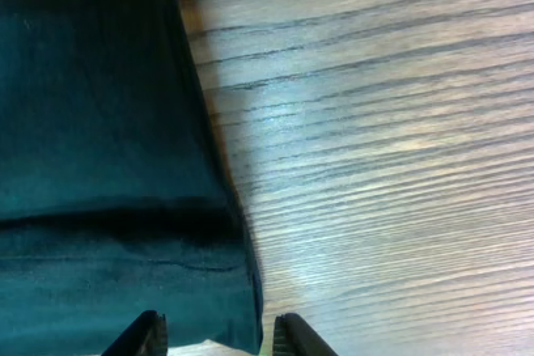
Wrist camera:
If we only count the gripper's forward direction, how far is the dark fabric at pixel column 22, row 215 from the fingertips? That'd be 6.0 cm.
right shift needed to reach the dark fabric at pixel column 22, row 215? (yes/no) No
